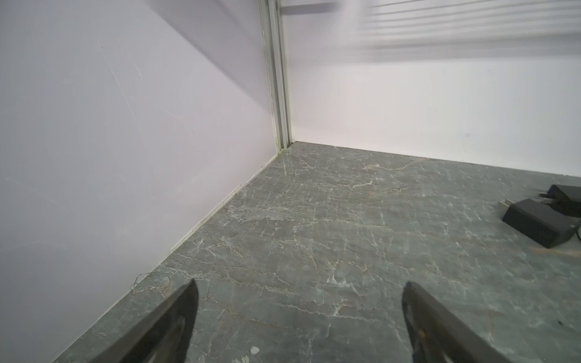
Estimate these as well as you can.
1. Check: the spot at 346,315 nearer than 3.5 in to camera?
No.
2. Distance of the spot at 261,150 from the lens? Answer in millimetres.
506 mm.
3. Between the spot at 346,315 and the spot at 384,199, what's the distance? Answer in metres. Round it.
0.19 m.
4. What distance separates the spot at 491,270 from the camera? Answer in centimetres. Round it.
22 cm.
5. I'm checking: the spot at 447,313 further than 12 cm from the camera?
No.
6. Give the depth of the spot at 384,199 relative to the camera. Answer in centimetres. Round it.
33 cm.
